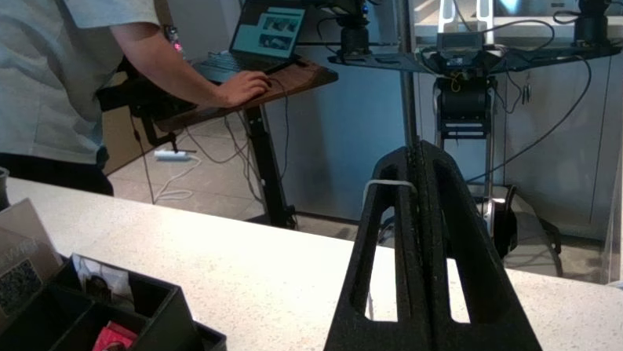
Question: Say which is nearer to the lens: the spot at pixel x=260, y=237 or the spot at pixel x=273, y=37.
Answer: spot at pixel x=260, y=237

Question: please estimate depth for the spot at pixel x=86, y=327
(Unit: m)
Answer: 0.52

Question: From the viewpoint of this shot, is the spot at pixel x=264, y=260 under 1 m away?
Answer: yes

